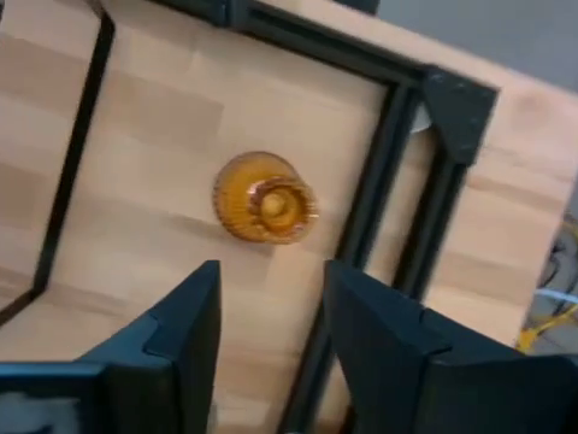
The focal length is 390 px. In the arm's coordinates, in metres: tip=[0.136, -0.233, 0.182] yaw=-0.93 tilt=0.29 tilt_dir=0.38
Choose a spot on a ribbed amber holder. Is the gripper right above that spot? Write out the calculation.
Ribbed amber holder: at (263, 194)
Where the gripper would land: (237, 220)
Offset right in the picture: about 0.012 m
Offset up in the picture: about 0.021 m
Picture right, in the arm's axes = (cos(yaw), sin(yaw)) = (cos(-0.93), sin(-0.93)) = (0.598, -0.802)
Picture up, in the arm's axes = (-sin(yaw), cos(yaw)) = (0.802, 0.598)
Move = offset right * picture right + offset up * picture up = 0.012 * (0.598, -0.802) + 0.021 * (0.802, 0.598) = (0.024, 0.003) m
Target = tip + move = (0.136, -0.233) + (0.024, 0.003) = (0.160, -0.230) m
Length of the move = sqrt(0.024^2 + 0.003^2) = 0.024 m
Lined up (within 0.02 m)? 0.024 >= 0.02, so no
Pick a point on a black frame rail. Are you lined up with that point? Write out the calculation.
Black frame rail: at (458, 100)
Where the gripper would land: (237, 220)
Offset right in the picture: about 0.163 m
Offset up in the picture: about 0.089 m
Picture right, in the arm's axes = (cos(yaw), sin(yaw)) = (cos(-0.93), sin(-0.93)) = (0.598, -0.802)
Picture up, in the arm's axes = (-sin(yaw), cos(yaw)) = (0.802, 0.598)
Move = offset right * picture right + offset up * picture up = 0.163 * (0.598, -0.802) + 0.089 * (0.802, 0.598) = (0.169, -0.078) m
Target = tip + move = (0.136, -0.233) + (0.169, -0.078) = (0.305, -0.311) m
Length of the move = sqrt(0.169^2 + (-0.078)^2) = 0.186 m
Lined up (within 0.02 m)? 0.186 >= 0.02, so no
